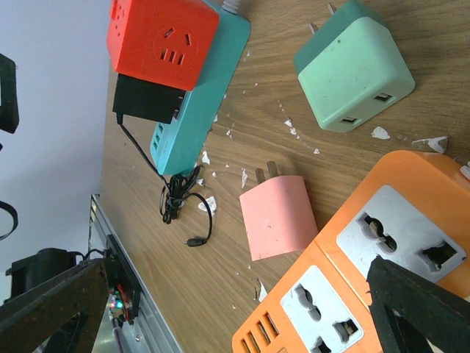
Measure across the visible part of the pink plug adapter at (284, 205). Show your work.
Real size ≈ 4.2 cm
Edges: (242, 215), (309, 200)
Size in the image = √((309 - 242)² + (215 - 200)²) = 69 px
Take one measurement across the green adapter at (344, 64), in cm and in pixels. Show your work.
Real size ≈ 4.8 cm
Edges: (322, 27), (376, 114)
Size in the image = √((376 - 322)² + (114 - 27)²) = 102 px
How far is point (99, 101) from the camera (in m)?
0.687
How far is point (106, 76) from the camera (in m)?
0.681
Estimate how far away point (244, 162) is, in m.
0.226
